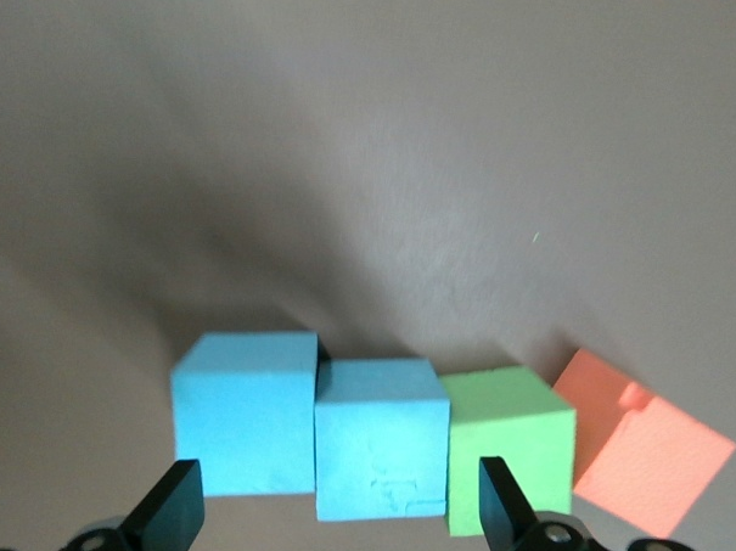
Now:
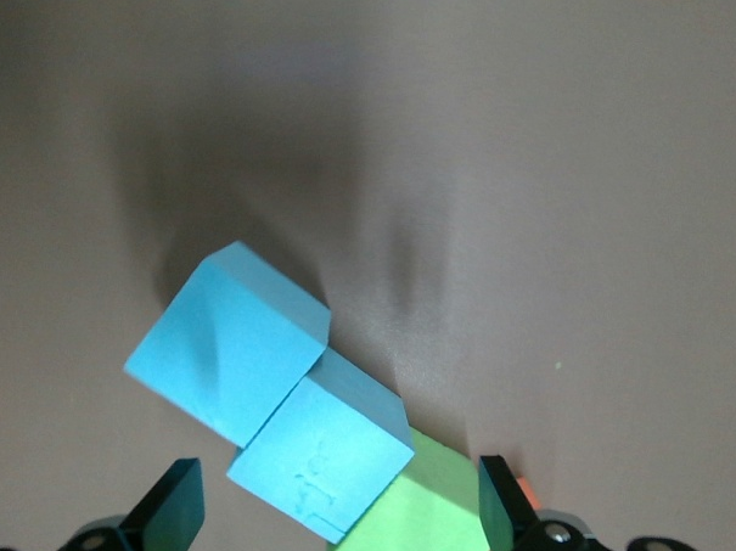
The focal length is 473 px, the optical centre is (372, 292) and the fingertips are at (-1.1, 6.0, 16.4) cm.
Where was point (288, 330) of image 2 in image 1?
[274, 381]
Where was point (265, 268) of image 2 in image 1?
[237, 338]
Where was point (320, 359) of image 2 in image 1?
[324, 379]
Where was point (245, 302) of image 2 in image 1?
[224, 384]
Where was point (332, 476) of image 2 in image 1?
[399, 464]
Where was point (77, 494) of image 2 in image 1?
out of view
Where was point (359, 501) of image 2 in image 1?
[436, 469]
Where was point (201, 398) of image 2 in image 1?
[252, 478]
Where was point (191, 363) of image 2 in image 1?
[223, 457]
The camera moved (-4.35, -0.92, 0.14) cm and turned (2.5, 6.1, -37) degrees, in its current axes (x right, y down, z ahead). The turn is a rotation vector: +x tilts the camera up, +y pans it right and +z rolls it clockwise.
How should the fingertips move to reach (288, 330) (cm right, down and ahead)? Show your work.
Match in image 1: (274, 381)
Lens distortion: small
Without the rotation = (274, 381) rotated by (-2.5, -6.1, 37) degrees = (180, 308)
Parallax in x = 180 - 288 = -108 px
Pixels from centre = 180 - 372 = -192 px
Depth = (focal length × move right - pixels from centre × move ahead) / parallax = (473 × (-4.35) - (-192) × 0.14) / (-108) = (-2057.55 - (-26.88)) / (-108) = -2030.67 / (-108) = 18.8 cm
Right of the camera = (x - centre x) × depth / focal length = (288 - 372) × 18.8 / 473 = -3.3 cm
Down from the camera = (y - centre y) × depth / focal length = (330 - 292) × 18.8 / 473 = 1.5 cm
From the fingertips = (right, down, depth) - fingertips = (-3.3, 1.5, 18.8) - (-1.1, 6.0, 16.4) = (-2.2, -4.5, 2.4) cm
If I closed now, would that point be between the fingertips? no
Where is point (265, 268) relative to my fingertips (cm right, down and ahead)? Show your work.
Match in image 1: (237, 338)
Lens distortion: small
Without the rotation = (237, 338) rotated by (-2.5, -6.1, 37) degrees = (177, 249)
Parallax in x = 177 - 265 = -88 px
Pixels from centre = 177 - 372 = -195 px
Depth = (focal length × move right - pixels from centre × move ahead) / parallax = (473 × (-4.35) - (-195) × 0.14) / (-88) = (-2057.55 - (-27.3)) / (-88) = -2030.25 / (-88) = 23.1 cm
Right of the camera = (x - centre x) × depth / focal length = (265 - 372) × 23.1 / 473 = -5.2 cm
Down from the camera = (y - centre y) × depth / focal length = (268 - 292) × 23.1 / 473 = -1.2 cm
From the fingertips = (right, down, depth) - fingertips = (-5.2, -1.2, 23.1) - (-1.1, 6.0, 16.4) = (-4.1, -7.2, 6.7) cm
If I closed now, would that point be between the fingertips? no
